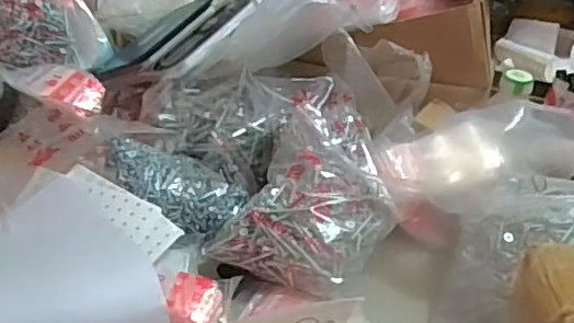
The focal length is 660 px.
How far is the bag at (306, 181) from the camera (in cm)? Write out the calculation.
Endpoints: (355, 110), (260, 280)
Real span: about 18.4 cm
Span in the image = sqrt((355 - 260)^2 + (280 - 110)^2) = 195 px
Depth = focal length * real span / span in the image = 660 * 18.4 / 195 = 62.3 cm
